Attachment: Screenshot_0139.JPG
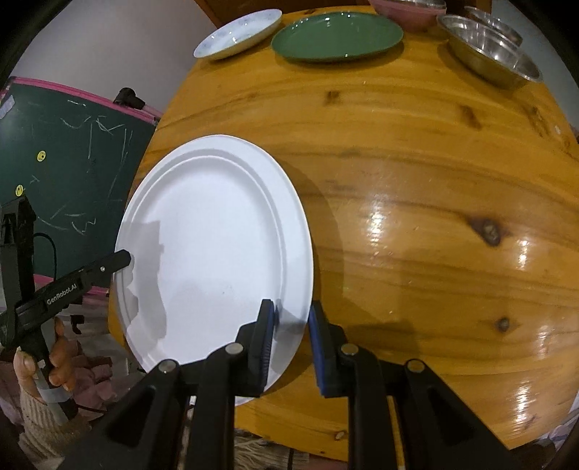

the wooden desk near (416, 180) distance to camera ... 5.5 inches
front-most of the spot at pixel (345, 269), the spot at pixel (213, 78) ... the spot at pixel (345, 269)
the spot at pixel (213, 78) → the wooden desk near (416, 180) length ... 12.8 inches
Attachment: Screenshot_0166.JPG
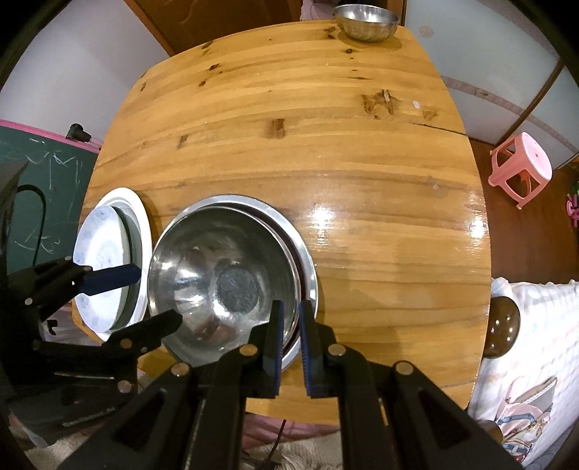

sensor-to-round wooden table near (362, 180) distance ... 7.9 inches
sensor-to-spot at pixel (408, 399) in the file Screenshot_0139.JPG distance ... 2.1 inches
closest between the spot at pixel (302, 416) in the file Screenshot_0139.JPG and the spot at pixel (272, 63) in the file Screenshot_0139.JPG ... the spot at pixel (302, 416) in the file Screenshot_0139.JPG
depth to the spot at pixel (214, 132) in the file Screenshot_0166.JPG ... 9.7 inches
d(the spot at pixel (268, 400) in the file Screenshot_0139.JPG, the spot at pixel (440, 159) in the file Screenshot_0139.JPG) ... 9.3 inches
